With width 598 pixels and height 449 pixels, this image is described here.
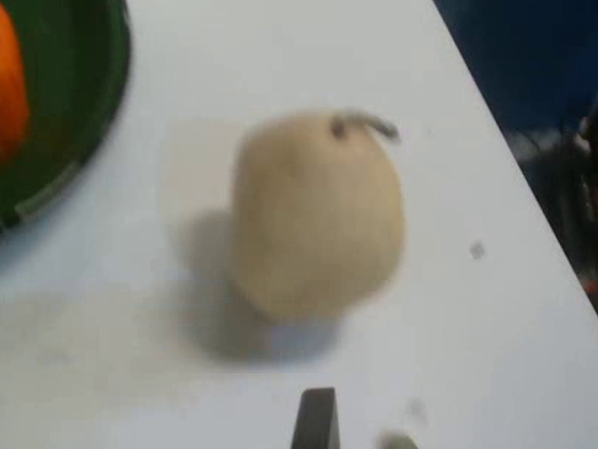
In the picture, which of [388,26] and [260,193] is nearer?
[260,193]

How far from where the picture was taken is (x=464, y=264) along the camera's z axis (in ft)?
1.322

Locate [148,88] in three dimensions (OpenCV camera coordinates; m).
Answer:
(-0.067, -0.061, 0.402)

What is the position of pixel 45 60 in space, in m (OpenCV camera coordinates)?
(-0.105, -0.068, 0.382)

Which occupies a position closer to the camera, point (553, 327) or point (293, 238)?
point (293, 238)

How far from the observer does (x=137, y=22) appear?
1.372ft

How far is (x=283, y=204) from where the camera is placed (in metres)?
0.304

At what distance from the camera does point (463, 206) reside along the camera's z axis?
420mm

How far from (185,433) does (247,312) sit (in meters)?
0.056

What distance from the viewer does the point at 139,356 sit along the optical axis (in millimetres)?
340

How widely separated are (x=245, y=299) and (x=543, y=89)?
85.1 cm

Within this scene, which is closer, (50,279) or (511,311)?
(50,279)

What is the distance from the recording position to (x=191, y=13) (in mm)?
431

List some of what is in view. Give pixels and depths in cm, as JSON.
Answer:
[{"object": "green plate", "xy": [73, 82], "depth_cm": 37.5}, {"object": "beige potato", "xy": [318, 217], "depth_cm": 30.2}, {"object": "bench", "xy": [336, 53], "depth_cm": 44.4}]

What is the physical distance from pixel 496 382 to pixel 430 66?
17.3 centimetres

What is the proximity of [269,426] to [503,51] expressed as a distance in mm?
791

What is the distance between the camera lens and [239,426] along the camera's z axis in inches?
13.26

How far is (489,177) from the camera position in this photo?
1.420 feet
